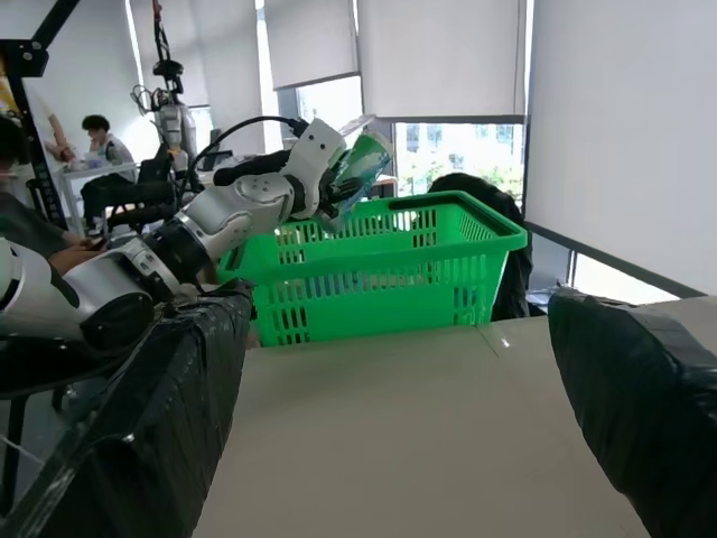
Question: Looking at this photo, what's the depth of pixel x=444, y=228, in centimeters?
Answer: About 80.0 centimeters from the camera.

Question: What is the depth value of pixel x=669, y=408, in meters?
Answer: Roughly 0.064 meters from the viewpoint.

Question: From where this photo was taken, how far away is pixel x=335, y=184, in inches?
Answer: Close to 20.3 inches.

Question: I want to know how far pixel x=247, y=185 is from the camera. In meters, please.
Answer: I'd estimate 0.423 meters.

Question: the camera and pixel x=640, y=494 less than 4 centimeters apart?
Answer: No

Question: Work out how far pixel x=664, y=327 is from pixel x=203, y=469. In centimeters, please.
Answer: I get 7.9 centimeters.

